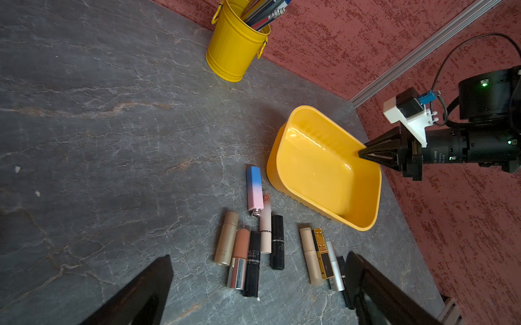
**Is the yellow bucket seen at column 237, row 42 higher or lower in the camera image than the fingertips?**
higher

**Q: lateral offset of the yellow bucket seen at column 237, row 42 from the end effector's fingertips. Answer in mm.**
39 mm left

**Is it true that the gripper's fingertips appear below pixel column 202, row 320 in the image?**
no

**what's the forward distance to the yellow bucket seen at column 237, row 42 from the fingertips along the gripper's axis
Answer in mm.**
about 337 mm

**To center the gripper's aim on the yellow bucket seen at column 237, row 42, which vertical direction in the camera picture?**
up

